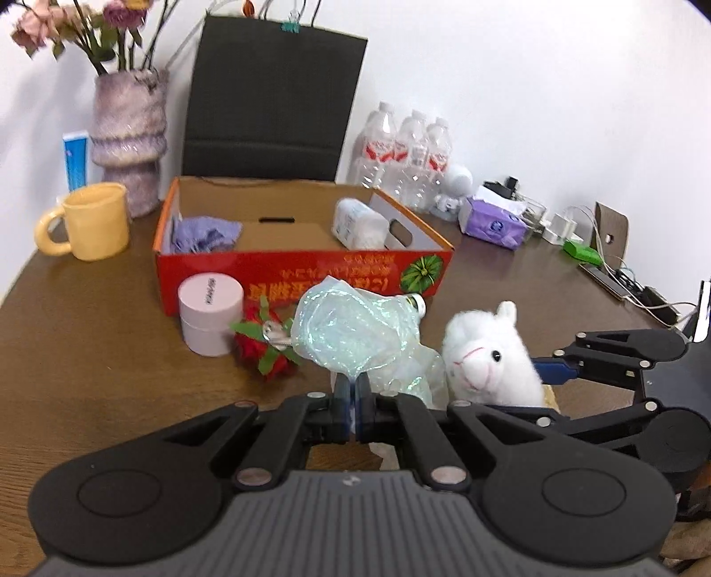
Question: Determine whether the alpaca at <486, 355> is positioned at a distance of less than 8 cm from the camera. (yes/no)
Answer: No

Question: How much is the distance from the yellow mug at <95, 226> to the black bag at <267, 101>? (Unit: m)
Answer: 0.294 m

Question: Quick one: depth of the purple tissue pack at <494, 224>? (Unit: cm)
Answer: 64.9 cm

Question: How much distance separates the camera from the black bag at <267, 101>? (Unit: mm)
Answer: 413 mm

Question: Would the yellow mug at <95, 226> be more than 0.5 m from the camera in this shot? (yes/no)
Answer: No

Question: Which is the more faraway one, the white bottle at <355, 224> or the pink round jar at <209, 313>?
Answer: The white bottle

